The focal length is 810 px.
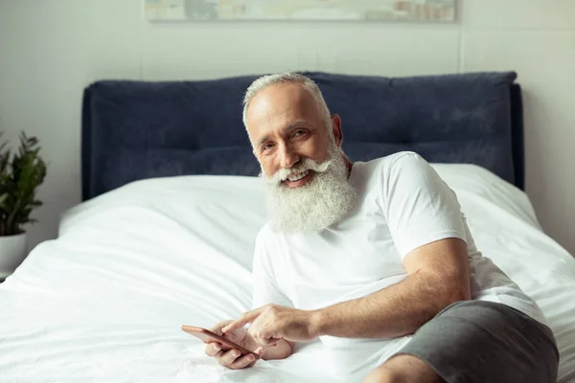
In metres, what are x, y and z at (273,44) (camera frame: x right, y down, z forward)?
(-0.06, -0.60, 3.32)

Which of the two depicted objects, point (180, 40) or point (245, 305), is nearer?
point (245, 305)

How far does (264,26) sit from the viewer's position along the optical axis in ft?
10.9

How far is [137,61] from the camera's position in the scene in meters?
3.36

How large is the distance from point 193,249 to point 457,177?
37.8 inches

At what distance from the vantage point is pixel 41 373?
1748mm

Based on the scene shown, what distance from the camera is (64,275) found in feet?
7.91

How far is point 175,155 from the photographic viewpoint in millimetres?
3139

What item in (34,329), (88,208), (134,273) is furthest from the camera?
(88,208)

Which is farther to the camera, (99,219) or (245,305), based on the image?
(99,219)

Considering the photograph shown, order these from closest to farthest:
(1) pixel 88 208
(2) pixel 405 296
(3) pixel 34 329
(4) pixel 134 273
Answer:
(2) pixel 405 296 → (3) pixel 34 329 → (4) pixel 134 273 → (1) pixel 88 208

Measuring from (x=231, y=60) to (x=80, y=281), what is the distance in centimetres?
132

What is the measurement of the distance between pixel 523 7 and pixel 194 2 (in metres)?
1.33

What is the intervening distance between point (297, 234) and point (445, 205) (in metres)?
0.36

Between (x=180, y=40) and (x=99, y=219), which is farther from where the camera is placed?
(x=180, y=40)

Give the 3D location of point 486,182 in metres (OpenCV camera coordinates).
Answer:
(0.70, -0.03, 2.83)

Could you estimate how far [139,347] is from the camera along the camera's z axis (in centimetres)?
192

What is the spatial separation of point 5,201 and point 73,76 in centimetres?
66

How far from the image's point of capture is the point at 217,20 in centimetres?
331

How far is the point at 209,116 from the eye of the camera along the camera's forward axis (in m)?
3.14

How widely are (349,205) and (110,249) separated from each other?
106cm

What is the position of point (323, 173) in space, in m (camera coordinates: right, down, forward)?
(0.08, -0.04, 1.78)

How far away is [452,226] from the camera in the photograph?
5.26 feet
